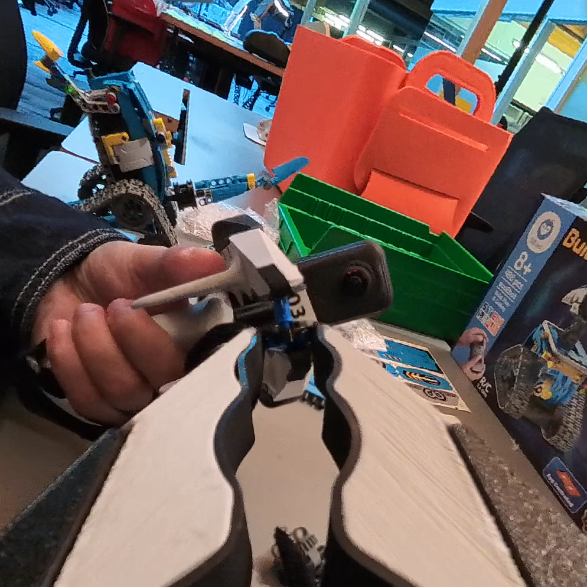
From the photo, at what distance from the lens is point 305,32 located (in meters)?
0.98

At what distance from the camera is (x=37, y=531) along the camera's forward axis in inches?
2.66

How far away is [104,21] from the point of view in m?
2.94

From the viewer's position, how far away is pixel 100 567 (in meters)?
0.06

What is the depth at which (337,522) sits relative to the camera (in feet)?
0.23

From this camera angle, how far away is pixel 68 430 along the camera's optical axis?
290 millimetres

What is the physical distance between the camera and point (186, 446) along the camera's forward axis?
0.09 meters

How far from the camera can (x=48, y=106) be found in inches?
135.40

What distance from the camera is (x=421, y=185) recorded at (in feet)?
2.69

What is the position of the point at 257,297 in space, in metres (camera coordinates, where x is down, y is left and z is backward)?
(0.004, 0.013, -0.172)
